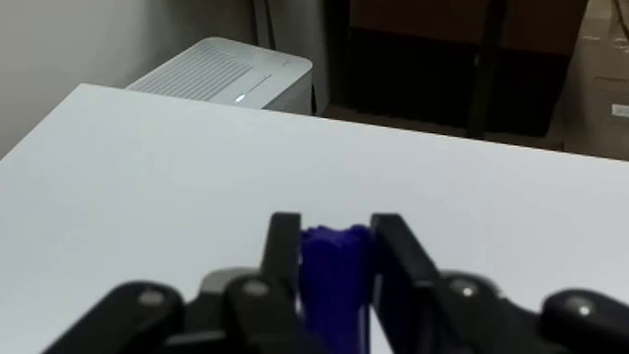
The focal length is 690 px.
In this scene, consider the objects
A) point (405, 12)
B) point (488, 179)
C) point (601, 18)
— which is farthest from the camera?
point (601, 18)

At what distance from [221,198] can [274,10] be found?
1.320m

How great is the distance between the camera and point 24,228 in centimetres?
52.0

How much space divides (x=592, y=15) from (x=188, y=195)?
2.333 meters

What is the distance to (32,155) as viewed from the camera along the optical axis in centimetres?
60.1

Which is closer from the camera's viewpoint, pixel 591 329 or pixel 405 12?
pixel 591 329

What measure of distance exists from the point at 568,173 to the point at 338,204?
7.51 inches

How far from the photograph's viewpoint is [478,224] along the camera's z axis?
1.776 ft

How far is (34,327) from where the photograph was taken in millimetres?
442

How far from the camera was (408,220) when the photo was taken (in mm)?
543

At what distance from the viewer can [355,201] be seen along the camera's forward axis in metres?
0.561

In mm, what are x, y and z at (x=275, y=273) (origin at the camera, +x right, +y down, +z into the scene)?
(-8, 19, 138)

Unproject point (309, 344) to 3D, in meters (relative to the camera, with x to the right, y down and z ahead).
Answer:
(-0.001, 0.025, 0.104)

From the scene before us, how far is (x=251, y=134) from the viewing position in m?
0.636

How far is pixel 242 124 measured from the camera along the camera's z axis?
2.125 ft

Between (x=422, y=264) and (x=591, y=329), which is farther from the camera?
(x=422, y=264)

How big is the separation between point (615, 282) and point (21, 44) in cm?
84.3

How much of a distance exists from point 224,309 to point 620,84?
2.275m

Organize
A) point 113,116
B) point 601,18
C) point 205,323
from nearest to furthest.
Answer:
point 205,323
point 113,116
point 601,18

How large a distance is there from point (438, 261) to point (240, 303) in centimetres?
40.2

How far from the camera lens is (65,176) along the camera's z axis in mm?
576

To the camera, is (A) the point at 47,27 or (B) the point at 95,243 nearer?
(B) the point at 95,243

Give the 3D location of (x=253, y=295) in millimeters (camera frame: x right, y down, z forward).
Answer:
(-11, 21, 125)
